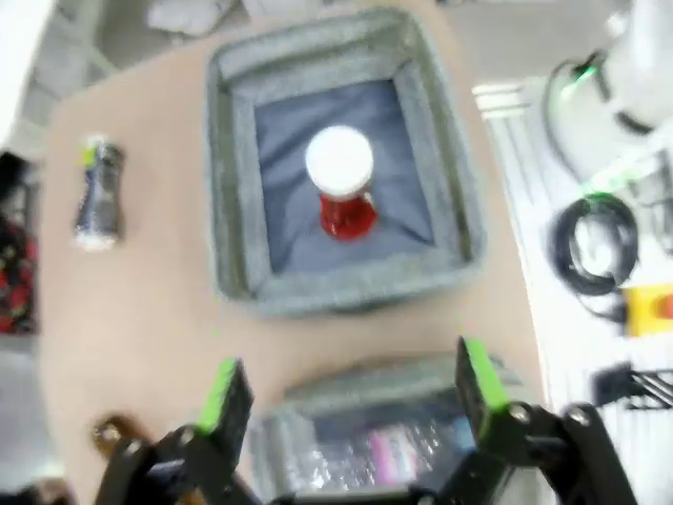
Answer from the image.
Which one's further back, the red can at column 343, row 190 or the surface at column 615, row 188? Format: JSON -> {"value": "surface at column 615, row 188"}
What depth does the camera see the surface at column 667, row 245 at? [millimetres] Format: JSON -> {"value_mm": 449}
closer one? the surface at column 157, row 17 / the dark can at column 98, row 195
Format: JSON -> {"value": "dark can at column 98, row 195"}
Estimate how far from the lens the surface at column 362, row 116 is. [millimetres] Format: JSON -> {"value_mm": 388}
